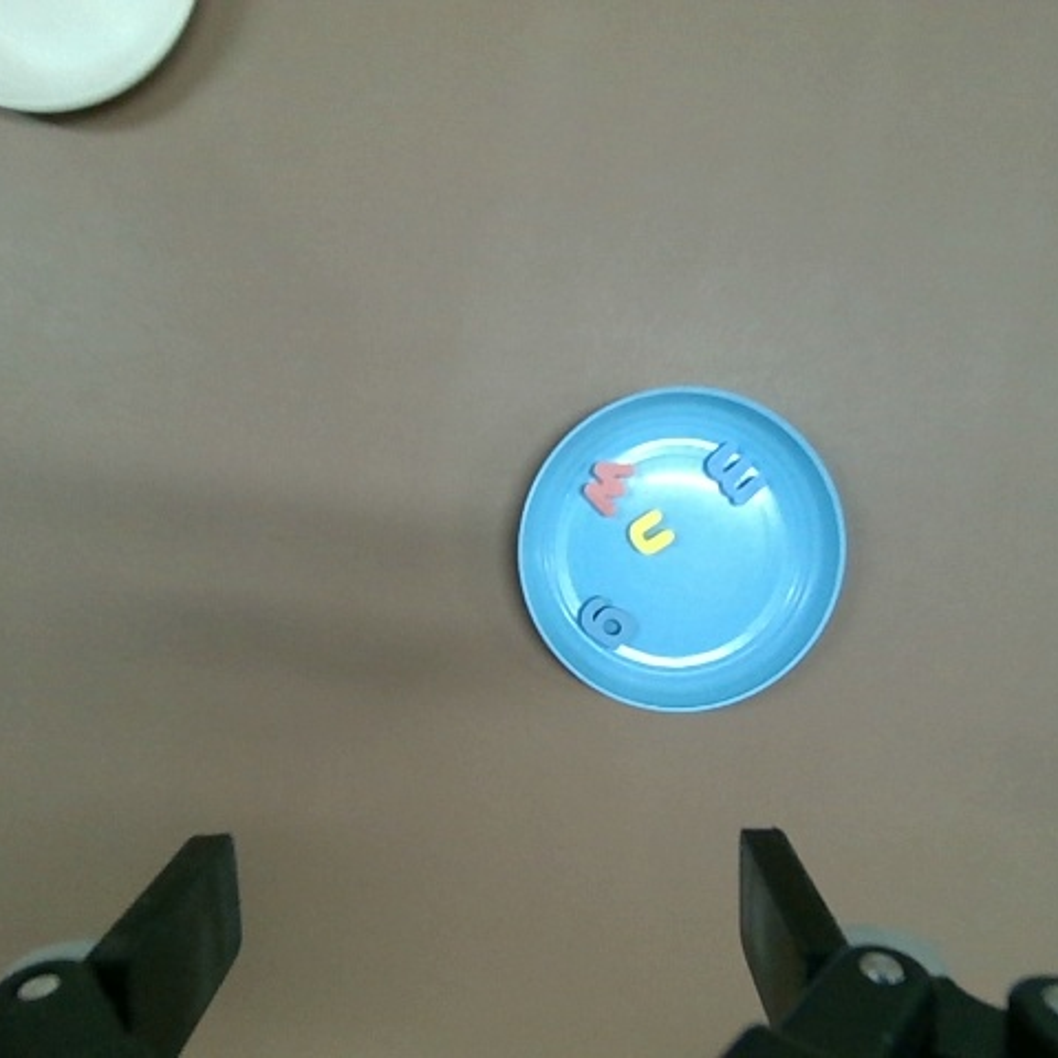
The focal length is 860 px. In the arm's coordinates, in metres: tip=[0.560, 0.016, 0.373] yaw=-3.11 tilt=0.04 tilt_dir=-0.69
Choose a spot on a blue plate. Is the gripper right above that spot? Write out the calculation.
Blue plate: pixel (682, 538)
Going straight down, the gripper lands at: (541, 576)
Offset right in the image ≈ 0.088 m
Offset up in the image ≈ 0.020 m
Image right, in the arm's axes = (cos(yaw), sin(yaw)) = (cos(-3.11), sin(-3.11)) = (-1.000, -0.032)
Image up, in the arm's axes = (-sin(yaw), cos(yaw)) = (0.032, -1.000)
Move = offset right × image right + offset up × image up = 0.088 × (-1.000, -0.032) + 0.020 × (0.032, -1.000) = (-0.087, -0.023) m
Target = tip + move = (0.560, 0.016) + (-0.087, -0.023) = (0.473, -0.007) m
Length of the move = √((-0.087)² + (-0.023)²) = 0.090 m
Lined up (within 0.02 m)? 0.090 ≥ 0.02, so no
